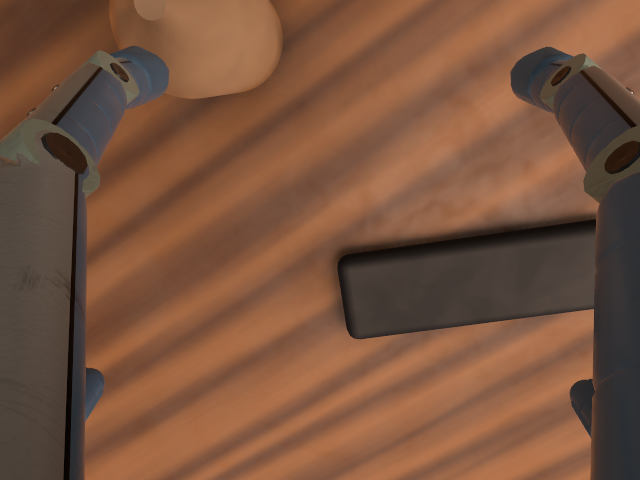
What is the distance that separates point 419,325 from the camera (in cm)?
30.7

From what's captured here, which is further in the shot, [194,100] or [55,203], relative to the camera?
[194,100]

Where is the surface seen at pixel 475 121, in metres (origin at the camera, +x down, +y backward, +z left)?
(-0.071, -0.283, -0.093)

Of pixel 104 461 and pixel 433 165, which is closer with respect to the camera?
pixel 433 165

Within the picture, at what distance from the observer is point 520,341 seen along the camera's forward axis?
1.084ft

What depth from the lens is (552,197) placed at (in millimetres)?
297

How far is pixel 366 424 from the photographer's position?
0.355 m

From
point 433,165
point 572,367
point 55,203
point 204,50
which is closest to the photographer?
point 55,203

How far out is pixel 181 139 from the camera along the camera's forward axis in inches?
11.34

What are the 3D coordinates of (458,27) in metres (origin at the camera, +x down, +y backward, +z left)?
(-0.120, -0.266, -0.078)

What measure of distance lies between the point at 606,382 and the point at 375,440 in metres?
0.341

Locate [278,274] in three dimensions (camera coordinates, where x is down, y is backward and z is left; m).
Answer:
(0.023, -0.316, 0.028)

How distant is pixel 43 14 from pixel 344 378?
0.974 ft

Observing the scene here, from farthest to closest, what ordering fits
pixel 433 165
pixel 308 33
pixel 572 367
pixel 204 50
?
pixel 572 367 → pixel 433 165 → pixel 308 33 → pixel 204 50

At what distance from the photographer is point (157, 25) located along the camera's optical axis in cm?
15.0

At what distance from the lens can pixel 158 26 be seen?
0.495ft

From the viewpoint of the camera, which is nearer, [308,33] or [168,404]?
[308,33]

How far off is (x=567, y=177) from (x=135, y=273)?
28.6 centimetres

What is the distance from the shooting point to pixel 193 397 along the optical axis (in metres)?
0.349

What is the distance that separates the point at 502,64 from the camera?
10.71 inches

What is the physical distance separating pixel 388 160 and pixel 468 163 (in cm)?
4.9

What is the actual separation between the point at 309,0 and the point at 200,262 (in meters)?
0.174

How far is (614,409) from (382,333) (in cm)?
26.9
